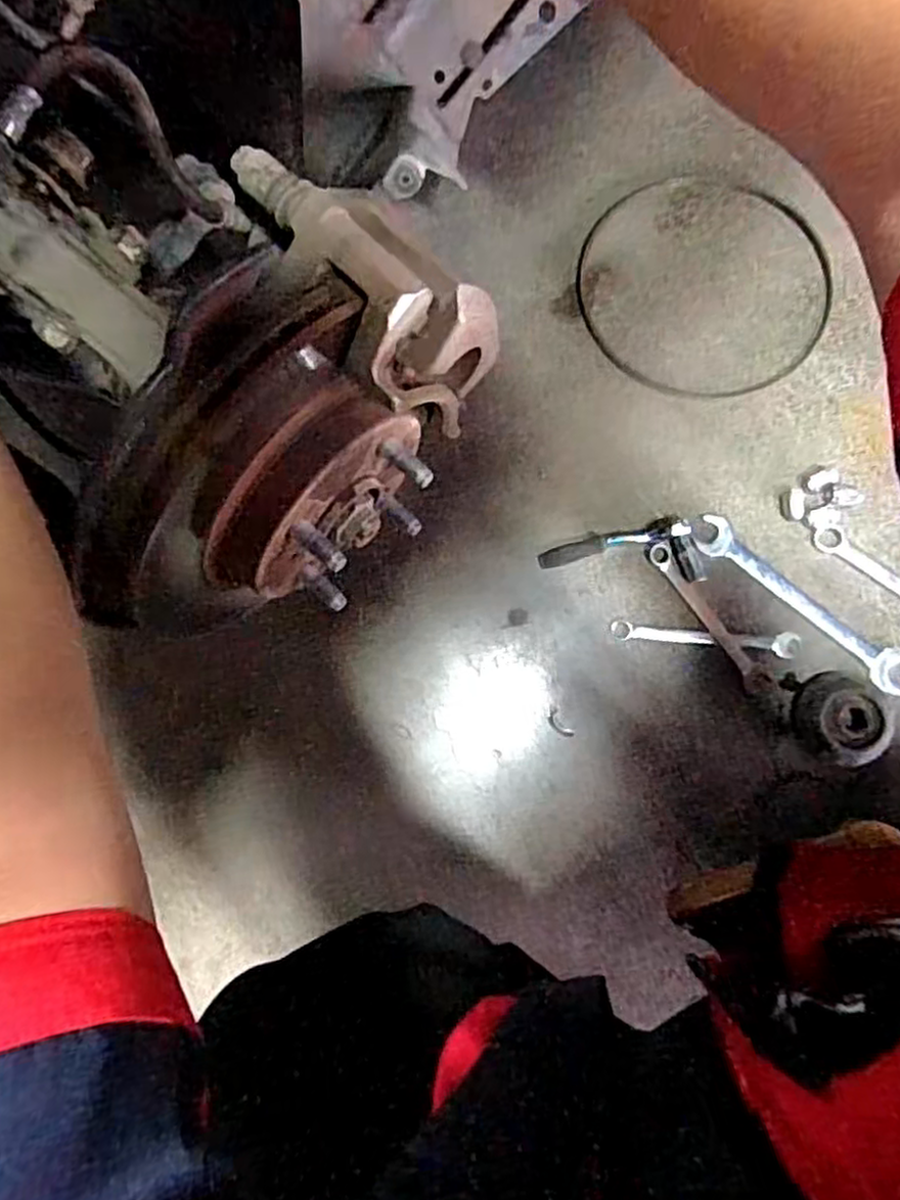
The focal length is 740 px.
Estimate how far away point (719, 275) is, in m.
0.767
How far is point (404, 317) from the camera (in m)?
0.348
